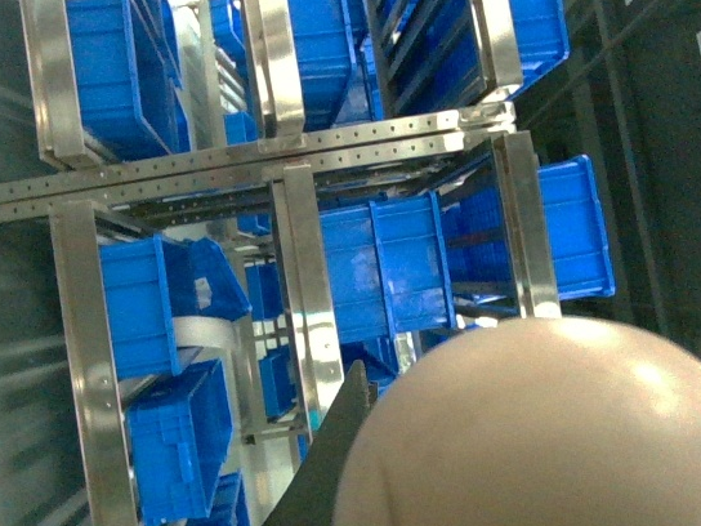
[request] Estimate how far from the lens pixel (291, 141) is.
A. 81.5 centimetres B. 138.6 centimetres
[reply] B
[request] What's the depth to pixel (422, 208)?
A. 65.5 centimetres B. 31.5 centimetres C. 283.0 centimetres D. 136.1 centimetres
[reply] D
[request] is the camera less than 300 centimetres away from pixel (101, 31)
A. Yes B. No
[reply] A
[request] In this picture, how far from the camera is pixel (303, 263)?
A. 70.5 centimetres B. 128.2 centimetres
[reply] B
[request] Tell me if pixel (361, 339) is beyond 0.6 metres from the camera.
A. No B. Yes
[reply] B
